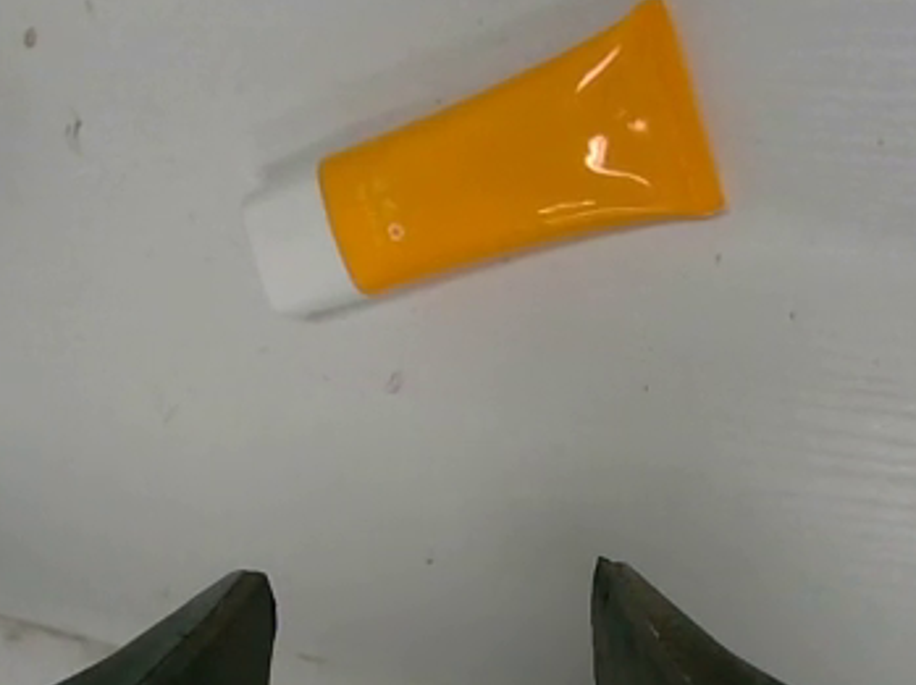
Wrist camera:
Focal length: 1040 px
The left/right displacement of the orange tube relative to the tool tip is 0.013 m to the right.
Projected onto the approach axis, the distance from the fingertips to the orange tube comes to 0.118 m.
